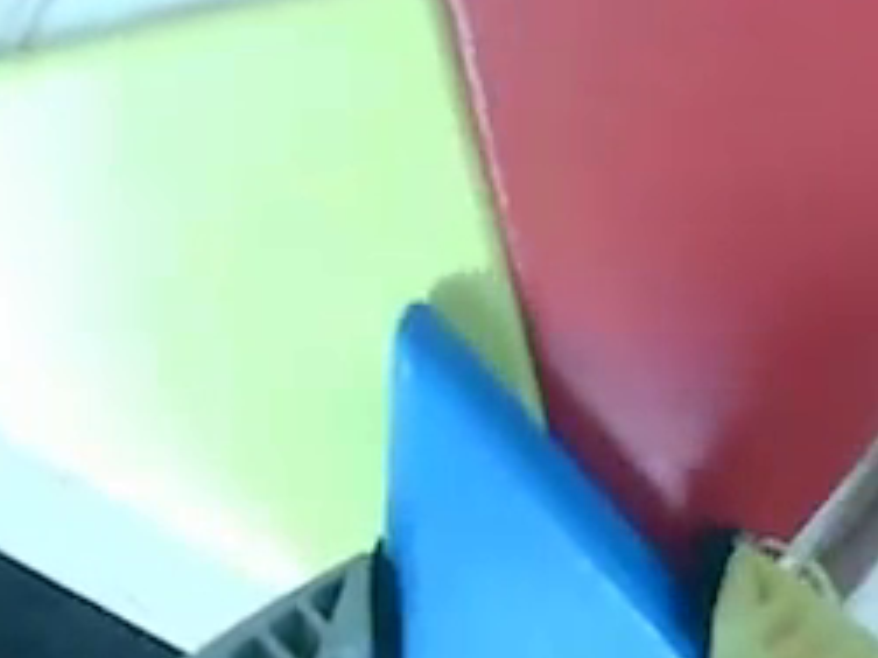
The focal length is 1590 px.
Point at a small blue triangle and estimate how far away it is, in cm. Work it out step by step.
Position in the image: (543, 624)
Edge pixels: (400, 593), (683, 606)
Apparent size = √((683 - 400)² + (606 - 593)²) = 283 px
Real size ≈ 2.1 cm
Distance = focal length · real size / apparent size = 1590 · 2.1 / 283 = 11.8 cm
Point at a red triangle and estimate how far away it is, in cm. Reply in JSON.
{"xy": [802, 57], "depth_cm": 11.4}
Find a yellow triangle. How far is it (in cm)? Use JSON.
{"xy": [141, 246], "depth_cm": 12.5}
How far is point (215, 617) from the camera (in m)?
0.137
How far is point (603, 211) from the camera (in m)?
0.119
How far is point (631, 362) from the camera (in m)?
0.123
